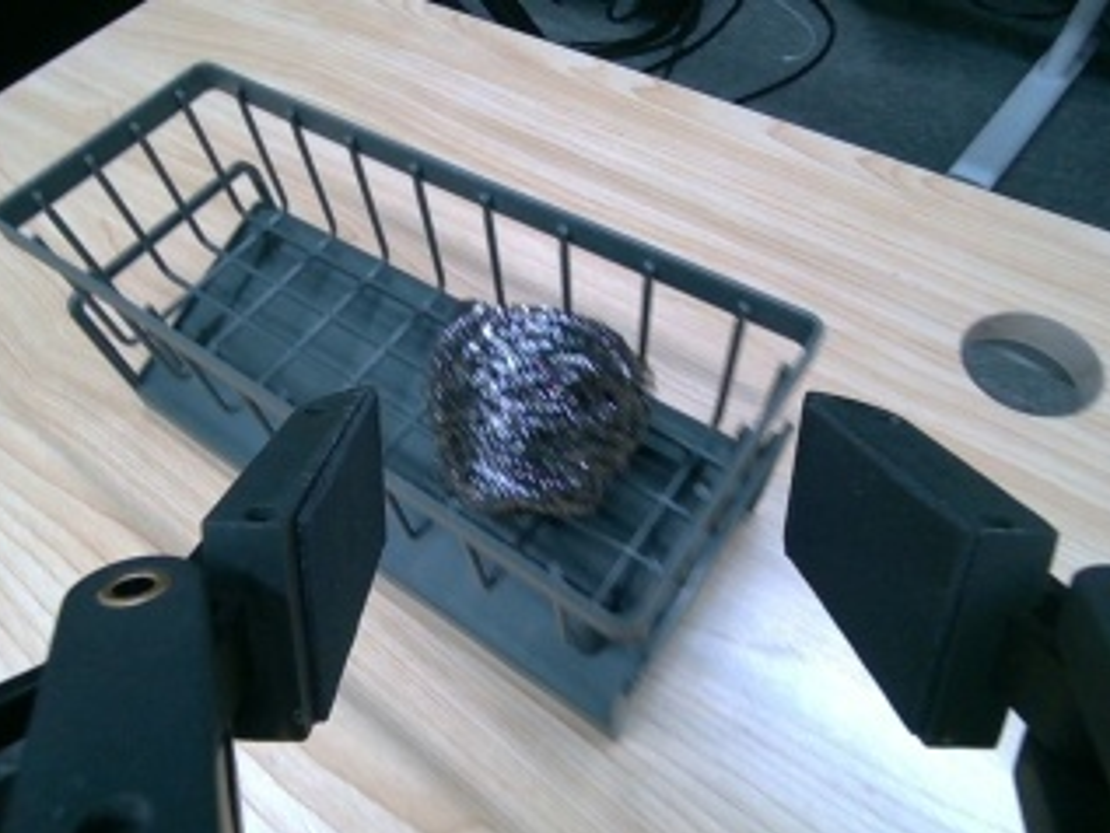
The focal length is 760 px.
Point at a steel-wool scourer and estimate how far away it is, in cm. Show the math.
Location: (537, 407)
Endpoints: (429, 405), (646, 416)
Size in the image = sqrt((646 - 429)**2 + (416 - 405)**2) = 217 px
Actual size ~ 5.6 cm
Depth = focal length * actual size / size in the image = 760 * 5.6 / 217 = 19.6 cm
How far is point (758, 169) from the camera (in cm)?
35.6
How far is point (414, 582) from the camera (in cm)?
24.5
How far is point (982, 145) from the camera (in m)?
1.209
